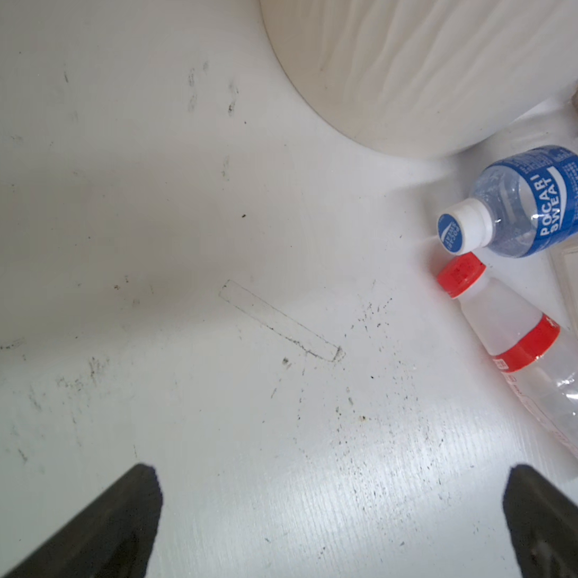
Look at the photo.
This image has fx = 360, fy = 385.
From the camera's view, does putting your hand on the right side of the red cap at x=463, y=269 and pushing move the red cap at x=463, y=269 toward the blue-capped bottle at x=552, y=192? no
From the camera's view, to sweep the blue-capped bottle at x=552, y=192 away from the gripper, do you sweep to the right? yes
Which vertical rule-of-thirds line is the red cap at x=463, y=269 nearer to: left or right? right
